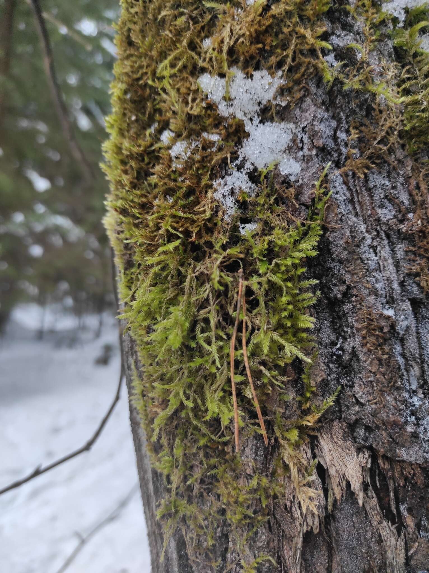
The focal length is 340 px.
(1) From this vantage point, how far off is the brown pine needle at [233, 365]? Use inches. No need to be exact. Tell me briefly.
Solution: 4 inches from the camera.
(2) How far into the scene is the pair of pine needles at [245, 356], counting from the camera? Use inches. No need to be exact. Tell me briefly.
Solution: Depth: 4 inches.
